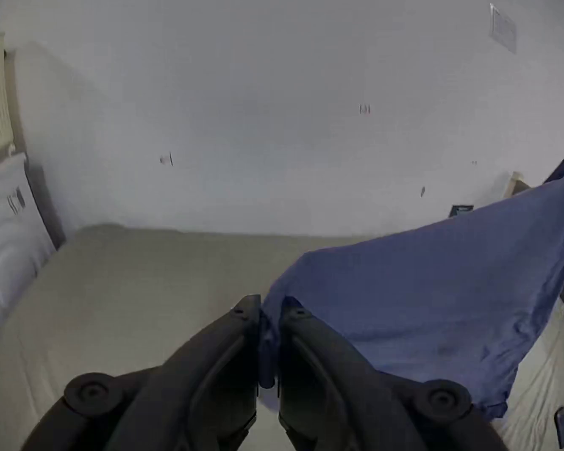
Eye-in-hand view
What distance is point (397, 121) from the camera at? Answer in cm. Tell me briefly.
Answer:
The camera is separated from point (397, 121) by 71.3 cm.
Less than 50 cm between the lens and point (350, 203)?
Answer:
no
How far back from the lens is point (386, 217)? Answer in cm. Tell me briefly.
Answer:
The range from the camera to point (386, 217) is 93.7 cm.
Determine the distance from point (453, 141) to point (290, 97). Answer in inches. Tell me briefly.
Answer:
The actual distance between point (453, 141) and point (290, 97) is close to 26.8 in.
